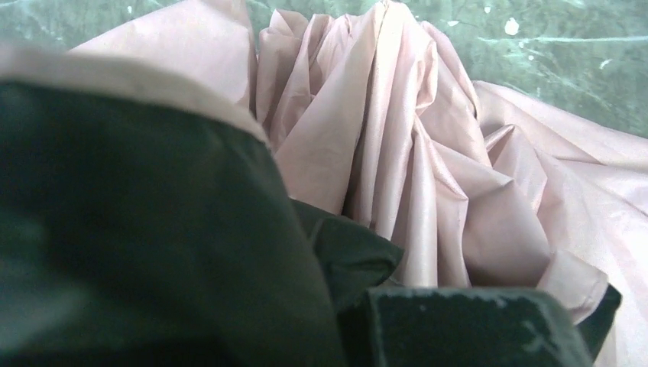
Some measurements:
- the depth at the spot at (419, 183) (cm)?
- approx. 9.4 centimetres
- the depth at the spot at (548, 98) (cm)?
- approx. 16.4 centimetres
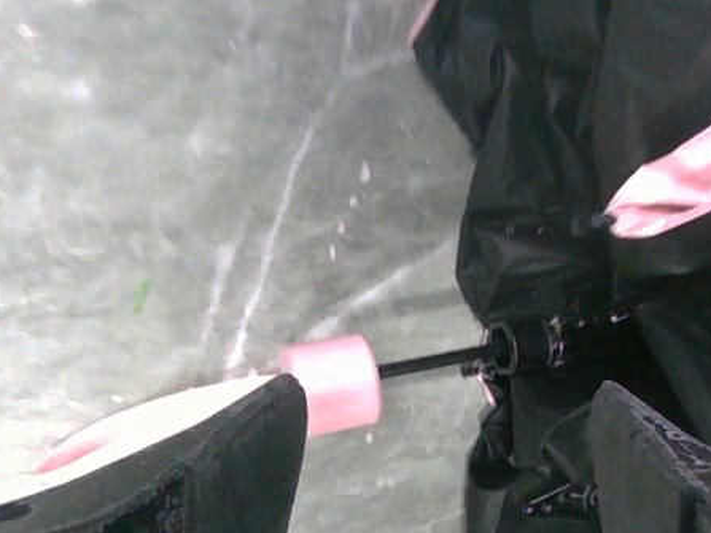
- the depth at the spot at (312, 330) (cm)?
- approx. 25.3 centimetres
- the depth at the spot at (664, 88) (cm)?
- approx. 16.2 centimetres
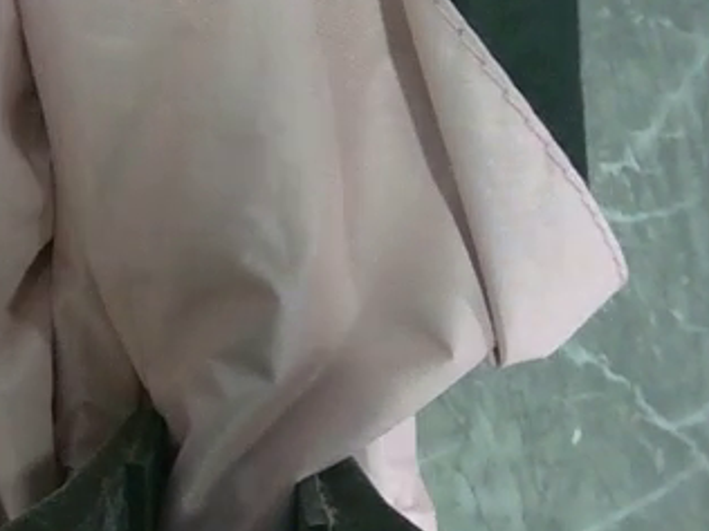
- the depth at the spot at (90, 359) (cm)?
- approx. 12.7 centimetres
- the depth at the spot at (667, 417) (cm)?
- approx. 34.2 centimetres
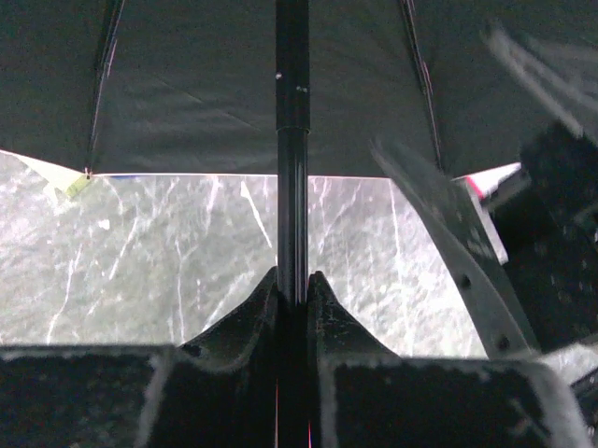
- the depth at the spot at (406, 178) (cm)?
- approx. 18.7 centimetres
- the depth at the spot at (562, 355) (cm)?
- approx. 54.7 centimetres
